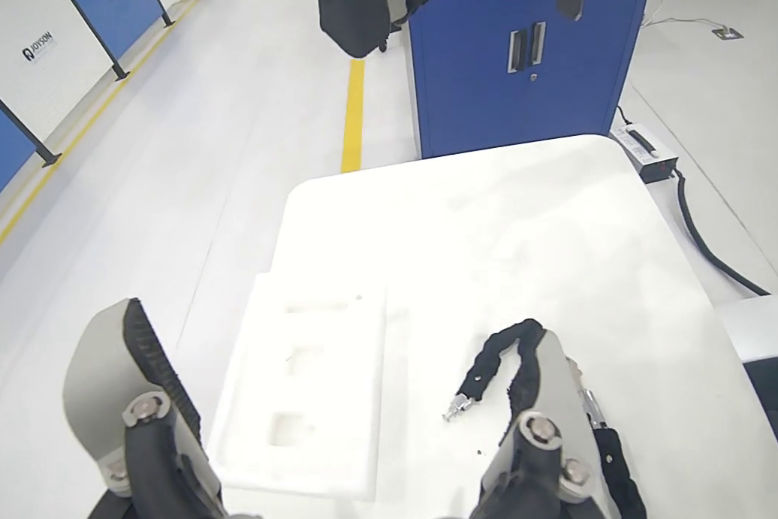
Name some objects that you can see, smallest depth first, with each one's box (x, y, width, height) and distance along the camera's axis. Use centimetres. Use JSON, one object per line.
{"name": "white foam tray", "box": [207, 273, 178, 228], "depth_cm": 43.3}
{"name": "white power supply box", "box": [611, 123, 67, 61], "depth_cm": 119.1}

